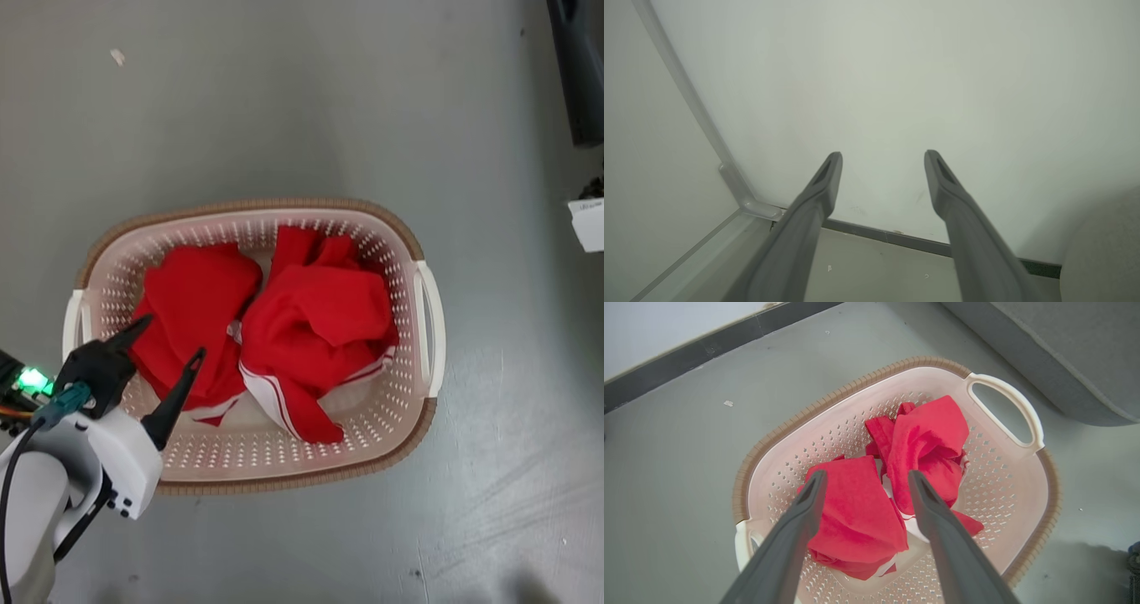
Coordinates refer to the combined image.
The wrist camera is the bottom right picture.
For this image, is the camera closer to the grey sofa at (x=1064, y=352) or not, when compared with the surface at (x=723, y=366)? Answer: Yes.
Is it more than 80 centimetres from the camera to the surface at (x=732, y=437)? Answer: No.
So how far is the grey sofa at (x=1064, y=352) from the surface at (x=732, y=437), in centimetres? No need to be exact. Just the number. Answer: 55
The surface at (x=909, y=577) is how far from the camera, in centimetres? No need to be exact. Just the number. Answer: 26
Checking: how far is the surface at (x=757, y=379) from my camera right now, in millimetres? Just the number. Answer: 390
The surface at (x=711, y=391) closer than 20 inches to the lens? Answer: Yes.
